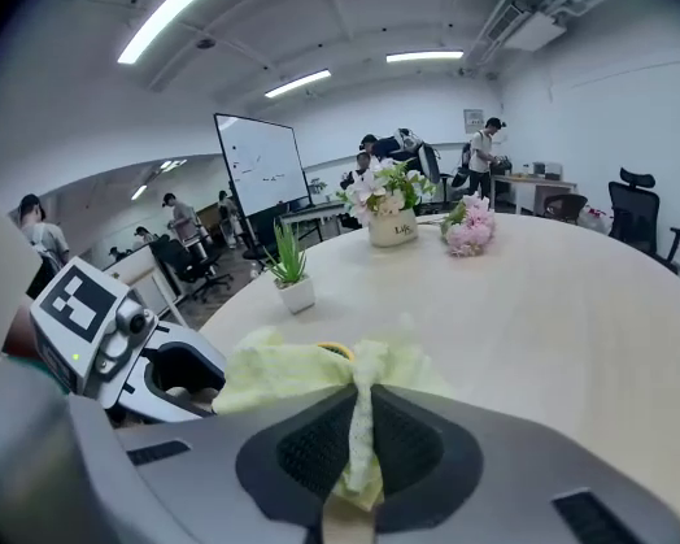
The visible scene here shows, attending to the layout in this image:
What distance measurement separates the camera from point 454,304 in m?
0.220

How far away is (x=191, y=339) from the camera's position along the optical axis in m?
0.177

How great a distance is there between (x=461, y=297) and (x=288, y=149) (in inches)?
105.26

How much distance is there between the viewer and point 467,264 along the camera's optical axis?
30.0cm

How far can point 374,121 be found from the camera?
3796 millimetres

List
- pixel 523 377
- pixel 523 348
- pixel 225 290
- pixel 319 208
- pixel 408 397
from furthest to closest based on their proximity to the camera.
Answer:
pixel 225 290 → pixel 319 208 → pixel 523 348 → pixel 523 377 → pixel 408 397

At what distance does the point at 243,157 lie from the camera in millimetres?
1622

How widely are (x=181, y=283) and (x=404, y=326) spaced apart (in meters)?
3.757

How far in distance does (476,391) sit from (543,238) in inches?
17.56

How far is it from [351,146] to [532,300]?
16.101 feet

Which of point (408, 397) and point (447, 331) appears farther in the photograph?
point (447, 331)

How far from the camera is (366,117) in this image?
379.6cm

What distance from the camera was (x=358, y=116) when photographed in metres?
3.819

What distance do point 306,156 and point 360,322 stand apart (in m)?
5.147

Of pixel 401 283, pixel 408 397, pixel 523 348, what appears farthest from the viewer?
pixel 401 283

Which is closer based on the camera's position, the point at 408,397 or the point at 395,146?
the point at 408,397

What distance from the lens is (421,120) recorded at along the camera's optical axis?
3.545 m

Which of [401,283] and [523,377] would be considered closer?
[523,377]

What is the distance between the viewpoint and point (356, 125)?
3.915 meters

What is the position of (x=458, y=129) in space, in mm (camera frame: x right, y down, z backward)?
(2501, -3230, -3402)

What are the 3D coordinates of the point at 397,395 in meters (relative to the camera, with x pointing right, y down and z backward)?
(0.028, 0.061, -0.084)

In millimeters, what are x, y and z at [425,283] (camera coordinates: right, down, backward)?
(128, 17, -280)

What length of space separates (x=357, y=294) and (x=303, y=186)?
260.5 centimetres
